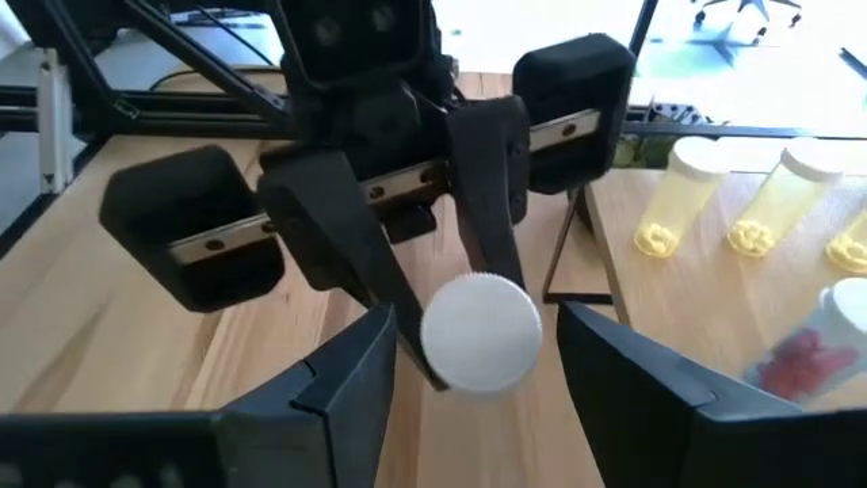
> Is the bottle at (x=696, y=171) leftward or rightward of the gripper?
The lateral correction needed for the bottle at (x=696, y=171) is to the right.
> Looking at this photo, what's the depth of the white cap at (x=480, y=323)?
From the lens, the white cap at (x=480, y=323) is about 9.4 centimeters away.
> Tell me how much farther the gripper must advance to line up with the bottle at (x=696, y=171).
The axial distance from the jaws to the bottle at (x=696, y=171) is 9.8 centimeters.
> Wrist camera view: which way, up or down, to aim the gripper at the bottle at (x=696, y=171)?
For the jaws to point directly at the bottle at (x=696, y=171), the camera frame direction is up.
